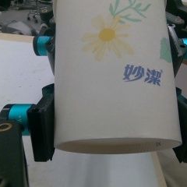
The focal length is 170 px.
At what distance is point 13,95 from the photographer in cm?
29.7

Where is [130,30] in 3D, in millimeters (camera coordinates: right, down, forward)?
(15, -25, 66)

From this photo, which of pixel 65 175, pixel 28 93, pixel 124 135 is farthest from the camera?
pixel 28 93

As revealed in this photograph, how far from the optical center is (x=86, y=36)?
0.07 meters

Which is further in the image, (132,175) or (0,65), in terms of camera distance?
(0,65)

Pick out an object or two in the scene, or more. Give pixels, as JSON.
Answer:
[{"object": "cup", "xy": [112, 78]}]

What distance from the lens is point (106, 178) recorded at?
194 millimetres

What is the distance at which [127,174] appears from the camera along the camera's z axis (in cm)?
20.1

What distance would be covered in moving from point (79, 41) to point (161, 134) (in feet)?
0.16

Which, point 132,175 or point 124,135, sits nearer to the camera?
point 124,135

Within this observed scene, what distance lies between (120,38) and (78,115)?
34 millimetres

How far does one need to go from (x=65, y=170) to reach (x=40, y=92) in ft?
0.53

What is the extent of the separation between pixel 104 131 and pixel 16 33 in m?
2.01

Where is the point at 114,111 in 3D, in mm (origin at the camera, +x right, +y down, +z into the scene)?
(8, 7, 61)

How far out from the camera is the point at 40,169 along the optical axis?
194 millimetres

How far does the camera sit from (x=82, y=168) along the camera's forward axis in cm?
20.0

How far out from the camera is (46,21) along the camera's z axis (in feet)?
0.46

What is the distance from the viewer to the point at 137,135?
0.06 meters
